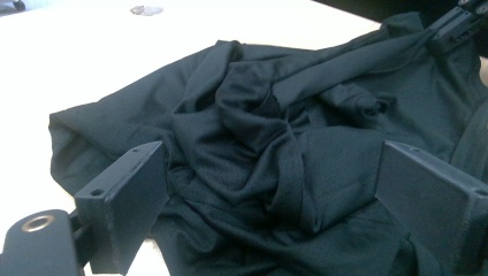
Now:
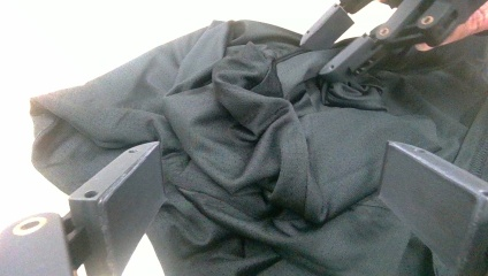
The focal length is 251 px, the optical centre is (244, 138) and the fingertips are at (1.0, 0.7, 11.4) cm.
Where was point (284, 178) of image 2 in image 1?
[282, 192]
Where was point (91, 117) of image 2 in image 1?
[105, 132]
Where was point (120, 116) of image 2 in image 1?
[131, 132]
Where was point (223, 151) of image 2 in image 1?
[226, 165]
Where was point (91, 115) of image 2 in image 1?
[105, 130]
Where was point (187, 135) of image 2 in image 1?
[192, 149]
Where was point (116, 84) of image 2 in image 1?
[128, 101]
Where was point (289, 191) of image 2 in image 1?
[286, 204]
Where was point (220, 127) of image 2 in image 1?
[223, 143]
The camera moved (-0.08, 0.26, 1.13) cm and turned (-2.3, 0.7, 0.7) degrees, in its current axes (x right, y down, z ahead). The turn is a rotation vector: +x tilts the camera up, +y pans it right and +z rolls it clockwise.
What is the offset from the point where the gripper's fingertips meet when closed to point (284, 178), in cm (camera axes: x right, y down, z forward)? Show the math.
Match in image 1: (282, 192)
Lens distortion: small
Without the rotation = (282, 192) rotated by (2.3, -0.7, -0.7) degrees = (279, 181)
Parallax in x = 279 - 284 = -5 px, too small to triangulate
Depth by eye ≈ 11.1 cm
Right of the camera = (x - centre x) * depth / focal length = (284 - 244) * 11.1 / 251 = 1.8 cm
Down from the camera = (y - centre y) * depth / focal length = (178 - 138) * 11.1 / 251 = 1.8 cm
From the fingertips = (right, down, depth) - fingertips = (1.8, 1.8, 11.1) - (1.0, 0.7, 11.4) = (0.8, 1.1, -0.3) cm
If I closed now, would that point be between the fingertips? yes
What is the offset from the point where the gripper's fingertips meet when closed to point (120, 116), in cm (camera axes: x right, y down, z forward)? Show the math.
Match in image 1: (131, 132)
Lens distortion: small
Without the rotation = (131, 132) rotated by (2.3, -0.7, -0.7) degrees = (127, 123)
Parallax in x = 127 - 120 = 7 px, too small to triangulate
Depth by eye ≈ 16.9 cm
Right of the camera = (x - centre x) * depth / focal length = (120 - 244) * 16.9 / 251 = -8.3 cm
Down from the camera = (y - centre y) * depth / focal length = (116 - 138) * 16.9 / 251 = -1.5 cm
From the fingertips = (right, down, depth) - fingertips = (-8.3, -1.5, 16.9) - (1.0, 0.7, 11.4) = (-9.3, -2.2, 5.5) cm
If I closed now, would that point be between the fingertips? no
